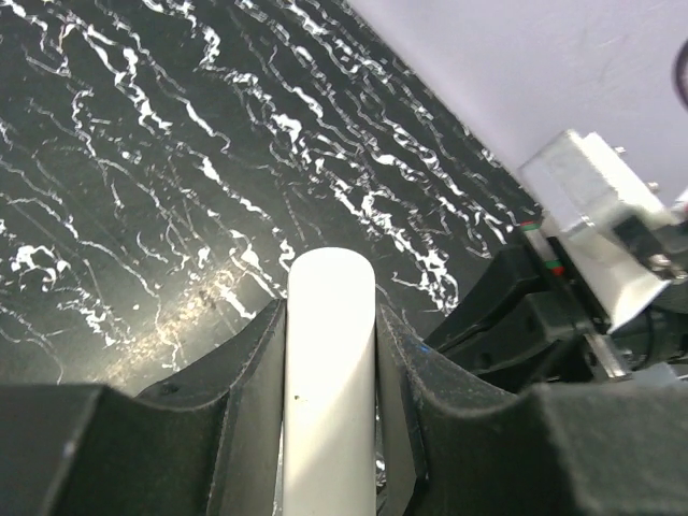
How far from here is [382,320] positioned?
12.3 centimetres

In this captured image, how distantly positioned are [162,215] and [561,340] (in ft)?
1.247

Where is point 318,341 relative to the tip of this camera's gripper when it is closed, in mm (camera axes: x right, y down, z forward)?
(-3, 6, -24)

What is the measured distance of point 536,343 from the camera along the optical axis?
17.8cm

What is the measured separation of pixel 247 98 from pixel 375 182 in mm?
193

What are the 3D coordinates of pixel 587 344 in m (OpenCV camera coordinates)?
(0.105, 0.035, 0.174)

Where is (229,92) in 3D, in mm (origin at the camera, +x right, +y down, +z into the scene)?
(-130, -206, 512)

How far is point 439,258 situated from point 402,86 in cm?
28.2

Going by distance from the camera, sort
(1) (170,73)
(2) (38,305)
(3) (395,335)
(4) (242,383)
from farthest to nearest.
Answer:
(1) (170,73), (2) (38,305), (3) (395,335), (4) (242,383)

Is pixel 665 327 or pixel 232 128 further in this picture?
pixel 232 128

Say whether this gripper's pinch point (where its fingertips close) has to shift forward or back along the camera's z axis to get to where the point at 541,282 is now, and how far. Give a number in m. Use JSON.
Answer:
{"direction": "forward", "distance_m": 0.040}

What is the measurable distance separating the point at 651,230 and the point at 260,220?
387 mm

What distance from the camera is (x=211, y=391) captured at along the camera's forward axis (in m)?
0.072

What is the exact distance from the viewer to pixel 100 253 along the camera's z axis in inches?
15.45

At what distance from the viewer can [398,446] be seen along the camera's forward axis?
87mm

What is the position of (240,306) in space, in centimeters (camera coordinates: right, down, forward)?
(-9.7, 4.6, 42.9)

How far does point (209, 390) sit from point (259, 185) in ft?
1.418

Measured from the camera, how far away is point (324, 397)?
0.122 metres

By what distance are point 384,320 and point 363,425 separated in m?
0.031

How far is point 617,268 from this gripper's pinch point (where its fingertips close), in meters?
0.112

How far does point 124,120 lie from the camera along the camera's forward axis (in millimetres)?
445

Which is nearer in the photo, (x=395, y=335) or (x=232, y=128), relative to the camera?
(x=395, y=335)

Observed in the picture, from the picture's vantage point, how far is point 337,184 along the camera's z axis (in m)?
0.531

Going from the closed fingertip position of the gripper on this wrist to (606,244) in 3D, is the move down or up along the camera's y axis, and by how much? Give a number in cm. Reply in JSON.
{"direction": "up", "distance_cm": 2.4}

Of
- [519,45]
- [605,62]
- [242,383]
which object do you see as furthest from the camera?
[519,45]

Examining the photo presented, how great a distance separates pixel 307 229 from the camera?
492 mm
